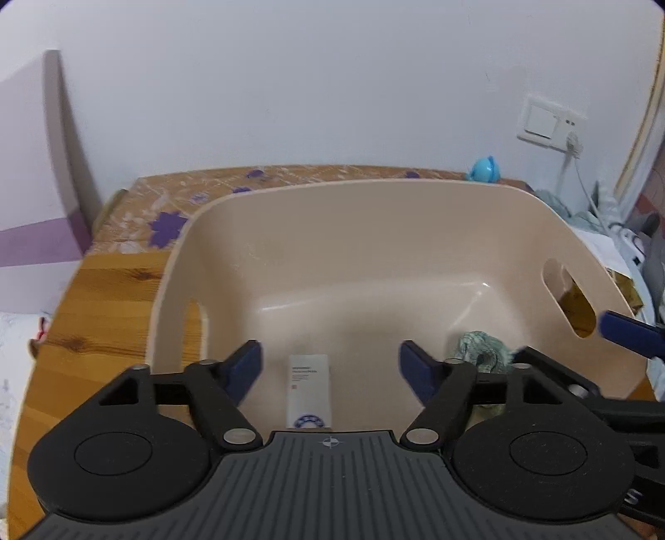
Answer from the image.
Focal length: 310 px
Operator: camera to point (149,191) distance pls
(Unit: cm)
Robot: I'd say 43.0 cm.
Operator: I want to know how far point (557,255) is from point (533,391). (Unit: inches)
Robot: The distance is about 8.1 in.
